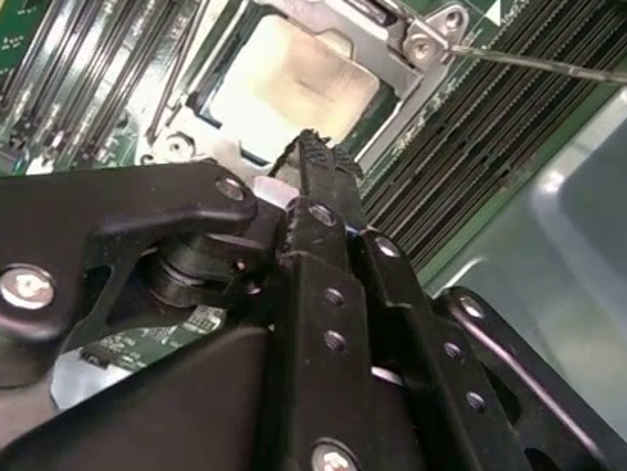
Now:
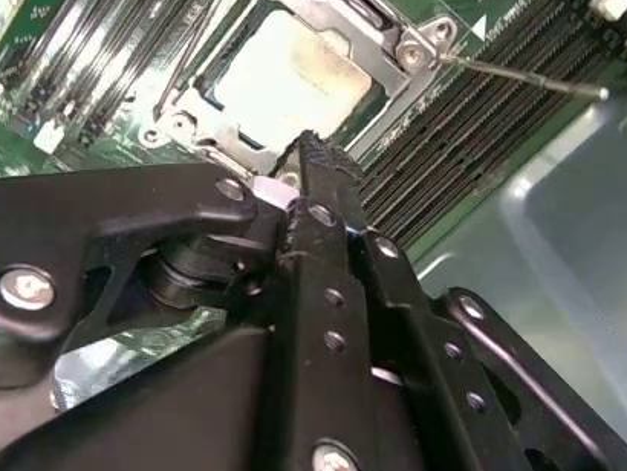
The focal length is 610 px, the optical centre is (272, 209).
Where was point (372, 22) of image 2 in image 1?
[374, 18]
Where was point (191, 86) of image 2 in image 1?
[184, 105]
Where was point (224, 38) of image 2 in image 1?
[214, 51]
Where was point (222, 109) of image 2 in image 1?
[220, 126]
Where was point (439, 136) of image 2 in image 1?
[459, 134]
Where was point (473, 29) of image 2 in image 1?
[487, 15]
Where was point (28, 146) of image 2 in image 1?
hidden
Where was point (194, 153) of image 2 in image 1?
hidden
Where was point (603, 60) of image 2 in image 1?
out of view
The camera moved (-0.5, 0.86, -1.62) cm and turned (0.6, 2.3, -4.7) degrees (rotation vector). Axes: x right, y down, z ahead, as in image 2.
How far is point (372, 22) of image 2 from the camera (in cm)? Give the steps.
In image 1: (374, 18)
Lens distortion: small
Without the rotation = (374, 18) rotated by (-0.6, -2.3, 4.7) degrees = (364, 34)
Disparity in y = 34 - 22 = 12 px
Pixels from centre = 34 - 209 = -175 px
Depth = (focal length · move down - pixels from centre · move ahead) / disparity = (610 · 0.86 - (-175) · (-1.62)) / 12 = (524.6 - 283.5) / 12 = 241.1 / 12 = 20.1 cm
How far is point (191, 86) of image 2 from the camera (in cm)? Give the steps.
In image 1: (184, 105)
Lens distortion: small
Without the rotation = (184, 105) rotated by (-0.6, -2.3, 4.7) degrees = (168, 103)
Disparity in x = 168 - 191 = -23 px
Pixels from centre = 168 - 272 = -104 px
Depth = (focal length · move right - pixels from centre · move ahead) / disparity = (610 · (-0.5) - (-104) · (-1.62)) / (-23) = (-305 - 168.48) / (-23) = -473.48 / (-23) = 20.6 cm
